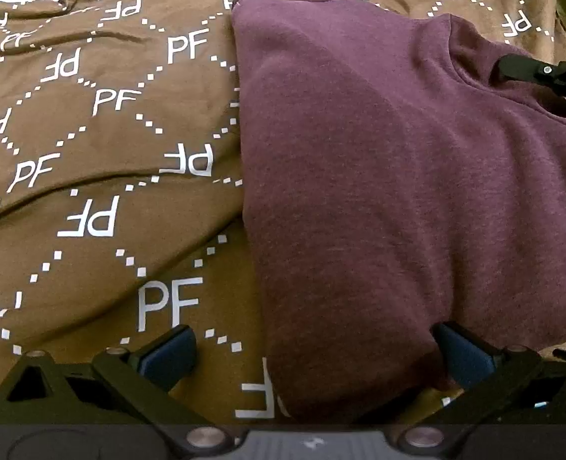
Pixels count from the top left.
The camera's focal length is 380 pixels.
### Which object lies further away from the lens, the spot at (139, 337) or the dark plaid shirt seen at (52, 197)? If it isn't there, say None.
None

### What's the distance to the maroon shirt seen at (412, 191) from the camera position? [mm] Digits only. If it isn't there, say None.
152

